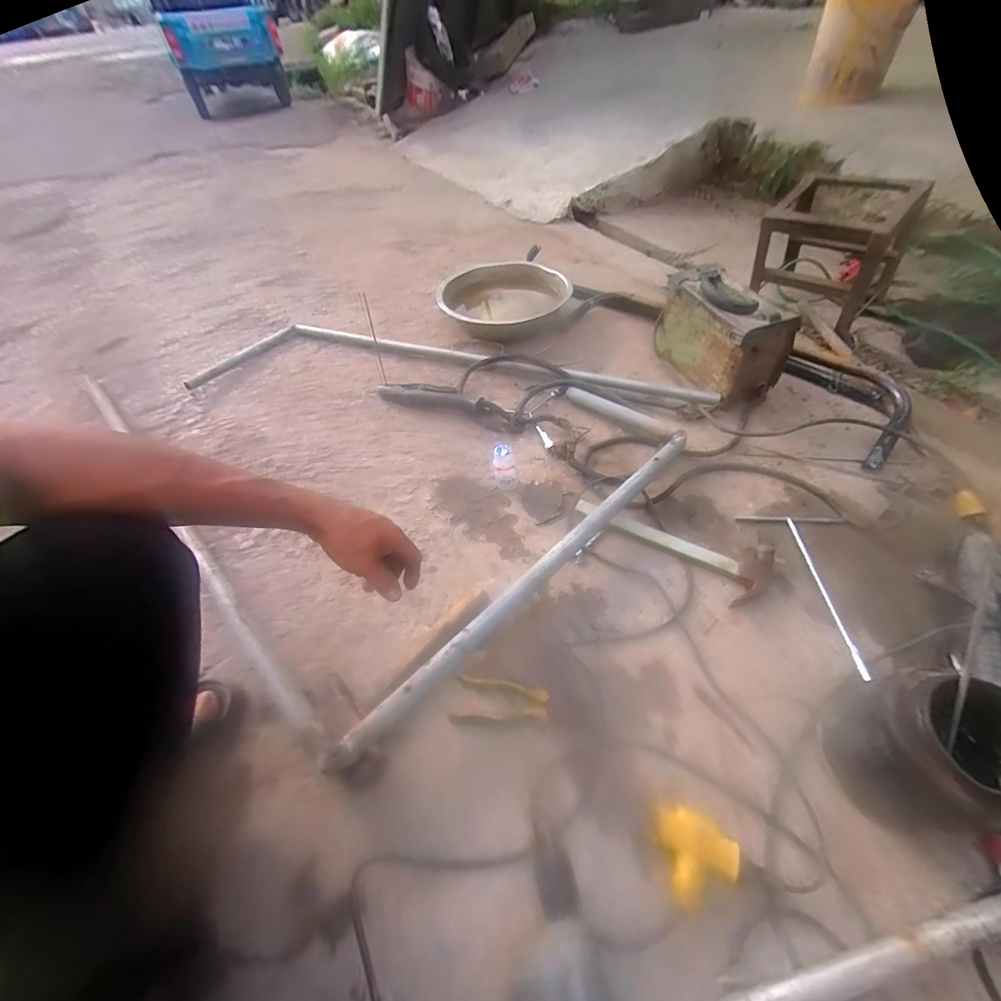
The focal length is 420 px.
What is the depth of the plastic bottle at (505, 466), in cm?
82.8
